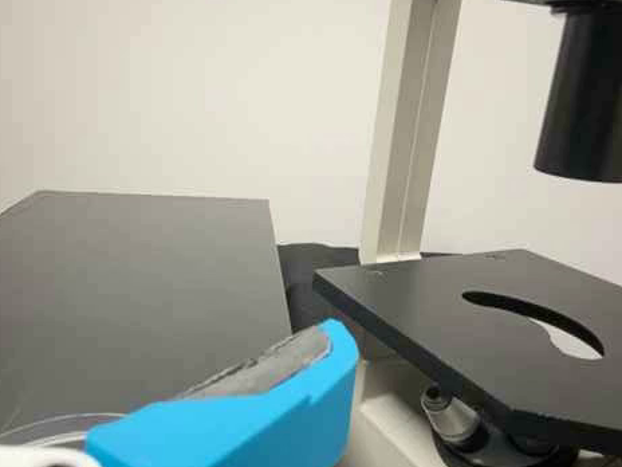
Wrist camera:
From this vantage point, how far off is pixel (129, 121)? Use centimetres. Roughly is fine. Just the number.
101
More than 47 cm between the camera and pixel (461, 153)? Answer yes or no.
Yes
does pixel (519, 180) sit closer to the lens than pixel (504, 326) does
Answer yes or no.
No
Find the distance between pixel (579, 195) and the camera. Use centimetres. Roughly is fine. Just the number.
110
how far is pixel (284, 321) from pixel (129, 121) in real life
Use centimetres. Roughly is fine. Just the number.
78
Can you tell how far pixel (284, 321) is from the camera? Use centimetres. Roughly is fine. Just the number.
34
